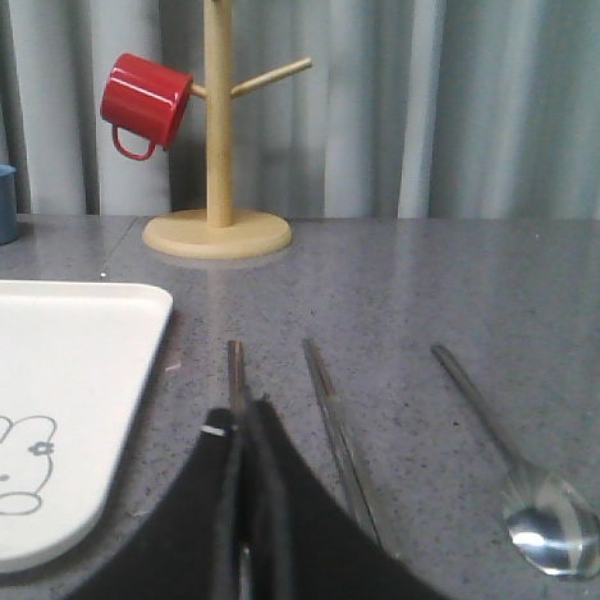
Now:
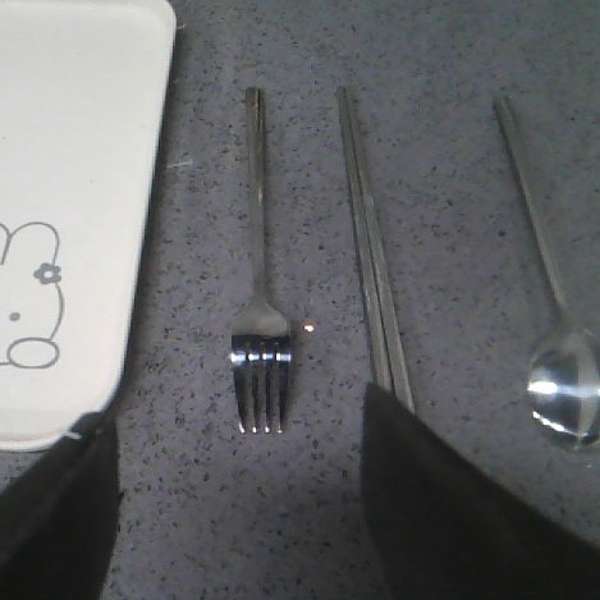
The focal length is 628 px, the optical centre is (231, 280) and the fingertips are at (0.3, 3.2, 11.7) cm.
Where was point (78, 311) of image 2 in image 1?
[65, 472]
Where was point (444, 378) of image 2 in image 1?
[423, 522]
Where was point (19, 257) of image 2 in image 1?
[18, 438]
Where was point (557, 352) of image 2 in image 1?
[530, 499]
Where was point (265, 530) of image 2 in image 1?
out of view
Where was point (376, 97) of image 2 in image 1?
[334, 346]
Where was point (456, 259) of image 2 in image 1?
[418, 439]
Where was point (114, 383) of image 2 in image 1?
[92, 520]
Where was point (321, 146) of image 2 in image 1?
[291, 372]
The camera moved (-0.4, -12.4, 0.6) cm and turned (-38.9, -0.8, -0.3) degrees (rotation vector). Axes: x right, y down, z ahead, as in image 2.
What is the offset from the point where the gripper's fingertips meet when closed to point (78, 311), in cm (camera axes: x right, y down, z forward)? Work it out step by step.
In image 1: (65, 472)
Lens distortion: small
Without the rotation = (65, 472) rotated by (38.9, 0.8, 0.3) degrees = (70, 27)
Parallax in y = 27 − 311 = -284 px
Pixels from centre = 27 − 280 = -253 px
Depth = (focal length × move down − pixels from centre × move ahead) / parallax = (628 × (-12.4) − (-253) × 0.6) / (-284) = (-7787.2 − (-151.8)) / (-284) = -7635.4 / (-284) = 26.9 cm
Right of the camera = (x − centre x) × depth / focal length = (78 − 231) × 26.9 / 628 = -6.6 cm
Down from the camera = (y − centre y) × depth / focal length = (311 − 280) × 26.9 / 628 = 1.3 cm
From the fingertips = (right, down, depth) − fingertips = (-6.6, 1.3, 26.9) − (0.3, 3.2, 11.7) = (-6.9, -1.9, 15.2) cm
Between the fingers? no
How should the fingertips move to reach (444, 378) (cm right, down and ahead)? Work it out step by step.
In image 1: (423, 522)
Lens distortion: small
Without the rotation = (423, 522) rotated by (38.9, 0.8, 0.3) degrees = (429, 79)
Parallax in y = 79 − 378 = -299 px
Pixels from centre = 79 − 280 = -201 px
Depth = (focal length × move down − pixels from centre × move ahead) / parallax = (628 × (-12.4) − (-201) × 0.6) / (-299) = (-7787.2 − (-120.6)) / (-299) = -7666.6 / (-299) = 25.6 cm
Right of the camera = (x − centre x) × depth / focal length = (444 − 231) × 25.6 / 628 = 8.7 cm
Down from the camera = (y − centre y) × depth / focal length = (378 − 280) × 25.6 / 628 = 4.0 cm
From the fingertips = (right, down, depth) − fingertips = (8.7, 4.0, 25.6) − (0.3, 3.2, 11.7) = (8.4, 0.8, 13.9) cm
Between the fingers? no
